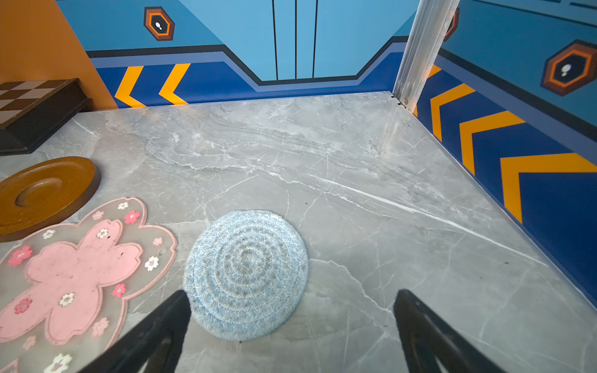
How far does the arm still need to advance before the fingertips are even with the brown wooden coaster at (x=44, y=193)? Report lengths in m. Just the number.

0.15

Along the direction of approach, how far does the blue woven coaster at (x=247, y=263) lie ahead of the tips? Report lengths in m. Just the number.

0.07

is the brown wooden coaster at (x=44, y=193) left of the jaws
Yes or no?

yes

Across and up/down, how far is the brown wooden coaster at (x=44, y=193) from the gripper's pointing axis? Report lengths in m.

left by 0.28 and down by 0.03

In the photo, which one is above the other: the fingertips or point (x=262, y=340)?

the fingertips

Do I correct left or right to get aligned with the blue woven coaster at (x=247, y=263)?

left

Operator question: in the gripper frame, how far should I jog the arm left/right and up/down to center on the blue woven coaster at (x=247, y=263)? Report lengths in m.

left by 0.04 and down by 0.06

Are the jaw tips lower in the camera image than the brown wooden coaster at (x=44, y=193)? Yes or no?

yes

